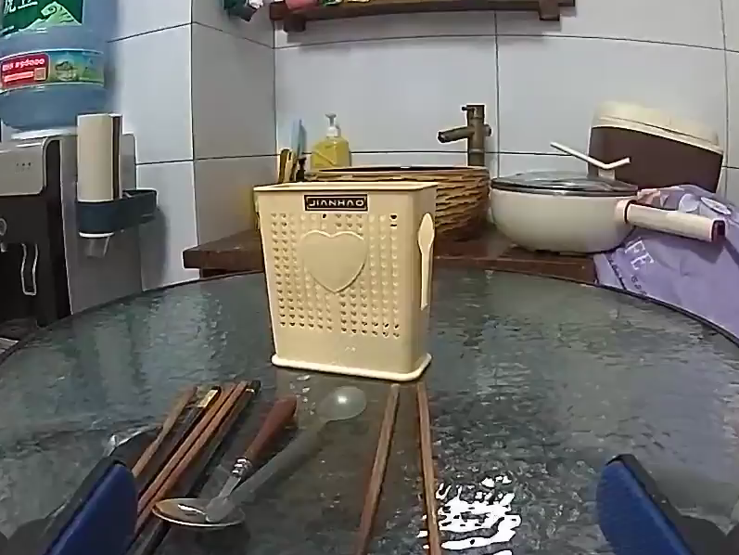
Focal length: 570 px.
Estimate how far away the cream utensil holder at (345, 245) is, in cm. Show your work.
True size ≈ 13.8 cm
Edge pixels: (267, 281), (430, 281)
Size in pixels = 430 - 267 = 163 px
Distance = focal length * true size / size in pixels = 570 * 13.8 / 163 = 48.3 cm
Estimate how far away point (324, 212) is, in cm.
44.7
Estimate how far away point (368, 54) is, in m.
1.394
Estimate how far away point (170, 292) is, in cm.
78.5
